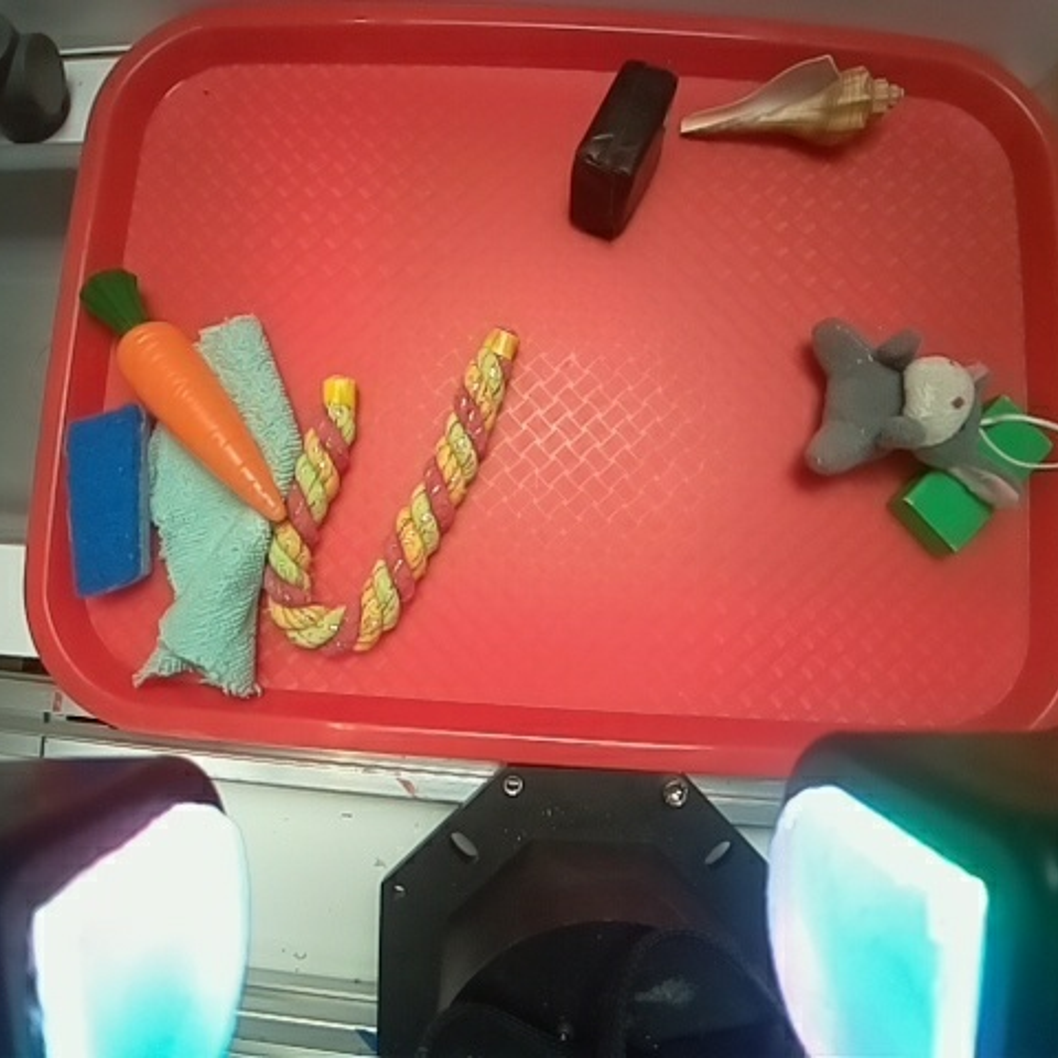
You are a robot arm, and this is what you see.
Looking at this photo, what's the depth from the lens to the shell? 28.3 cm.
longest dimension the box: 6.5 cm.
